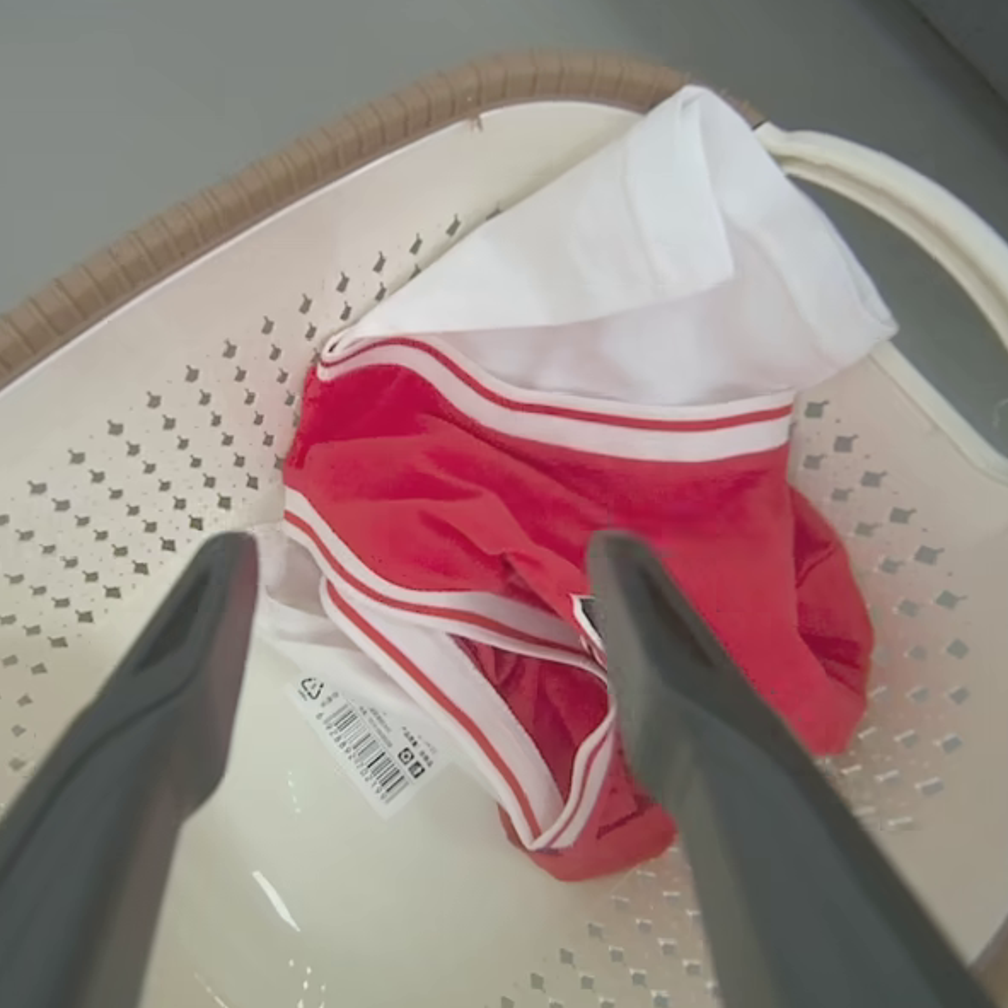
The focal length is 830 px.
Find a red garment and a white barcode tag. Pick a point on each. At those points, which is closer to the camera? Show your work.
Red garment: at (463, 476), depth ≈ 24.3 cm
White barcode tag: at (386, 758), depth ≈ 27.9 cm
Compare the depths: 24.3 < 27.9
Closer to the camera: red garment
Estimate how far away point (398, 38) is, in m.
0.377
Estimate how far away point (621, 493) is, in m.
0.239
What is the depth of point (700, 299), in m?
0.210
